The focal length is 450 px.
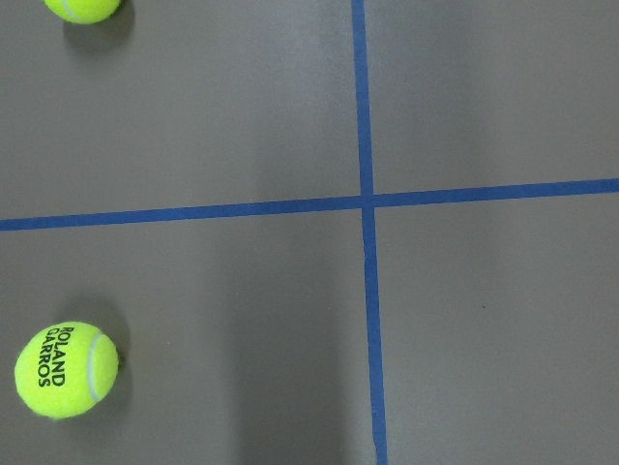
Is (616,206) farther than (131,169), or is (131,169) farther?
(131,169)

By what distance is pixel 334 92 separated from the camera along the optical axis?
0.359 meters

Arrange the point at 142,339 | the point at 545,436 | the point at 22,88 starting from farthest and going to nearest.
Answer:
the point at 22,88 → the point at 142,339 → the point at 545,436

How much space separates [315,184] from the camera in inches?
14.07

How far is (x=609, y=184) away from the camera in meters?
0.329

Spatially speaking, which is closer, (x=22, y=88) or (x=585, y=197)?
(x=585, y=197)

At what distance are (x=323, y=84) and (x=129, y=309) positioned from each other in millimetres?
245

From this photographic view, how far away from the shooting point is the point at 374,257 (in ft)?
1.143

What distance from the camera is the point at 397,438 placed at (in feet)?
1.110

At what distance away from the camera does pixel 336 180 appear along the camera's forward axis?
355 mm

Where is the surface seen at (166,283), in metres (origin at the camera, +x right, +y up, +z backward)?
(-0.118, -0.043, -0.369)

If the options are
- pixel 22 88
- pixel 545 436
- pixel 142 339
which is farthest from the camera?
pixel 22 88

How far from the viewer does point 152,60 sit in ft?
1.253

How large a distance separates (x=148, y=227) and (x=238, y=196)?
0.081 metres

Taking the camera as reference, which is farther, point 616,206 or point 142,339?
point 142,339

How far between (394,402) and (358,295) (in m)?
0.085

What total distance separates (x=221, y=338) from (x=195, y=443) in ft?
0.282

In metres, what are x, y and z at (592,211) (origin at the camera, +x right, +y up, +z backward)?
(0.209, 0.014, -0.329)

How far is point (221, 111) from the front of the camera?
371 millimetres

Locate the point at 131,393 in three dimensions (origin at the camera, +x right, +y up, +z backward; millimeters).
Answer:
(-147, -134, -367)

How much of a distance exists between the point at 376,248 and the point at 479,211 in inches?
3.24

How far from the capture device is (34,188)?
0.390 m

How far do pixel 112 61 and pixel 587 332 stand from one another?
43.9 centimetres
